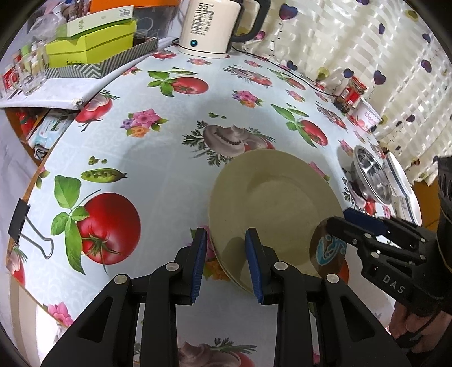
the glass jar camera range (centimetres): 35.9
